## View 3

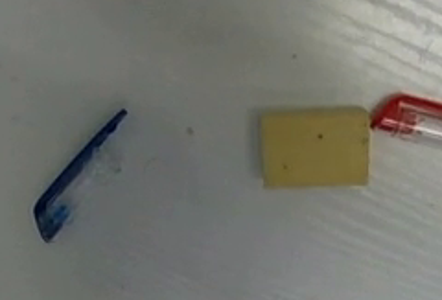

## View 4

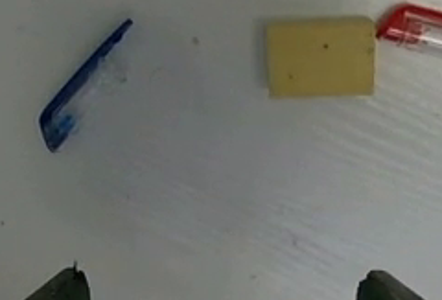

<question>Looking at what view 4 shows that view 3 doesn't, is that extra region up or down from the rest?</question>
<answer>down</answer>
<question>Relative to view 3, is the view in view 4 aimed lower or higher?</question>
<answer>lower</answer>
